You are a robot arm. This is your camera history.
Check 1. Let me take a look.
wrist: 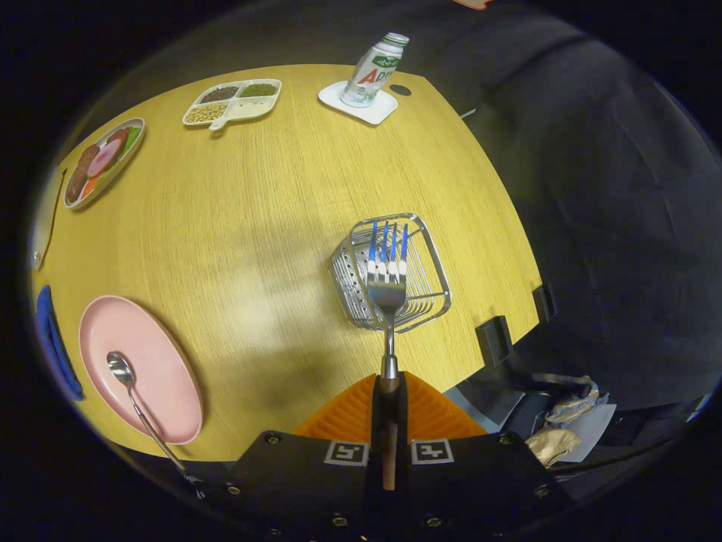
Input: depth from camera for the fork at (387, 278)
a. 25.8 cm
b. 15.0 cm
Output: b. 15.0 cm
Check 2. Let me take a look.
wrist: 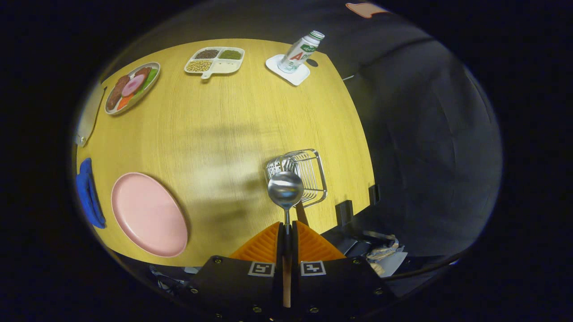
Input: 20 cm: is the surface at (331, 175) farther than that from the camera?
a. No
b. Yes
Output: b. Yes
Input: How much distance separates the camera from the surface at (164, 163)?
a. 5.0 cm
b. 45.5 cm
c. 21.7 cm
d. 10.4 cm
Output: c. 21.7 cm
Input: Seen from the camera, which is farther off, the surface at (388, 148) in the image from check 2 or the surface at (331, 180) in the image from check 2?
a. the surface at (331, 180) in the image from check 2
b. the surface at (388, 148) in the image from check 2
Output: b. the surface at (388, 148) in the image from check 2
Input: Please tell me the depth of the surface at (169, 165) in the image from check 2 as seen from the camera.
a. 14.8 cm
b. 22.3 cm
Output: b. 22.3 cm
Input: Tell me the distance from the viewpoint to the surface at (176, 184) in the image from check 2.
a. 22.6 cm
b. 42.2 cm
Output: a. 22.6 cm
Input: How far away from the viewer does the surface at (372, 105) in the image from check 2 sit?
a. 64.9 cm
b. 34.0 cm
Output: a. 64.9 cm
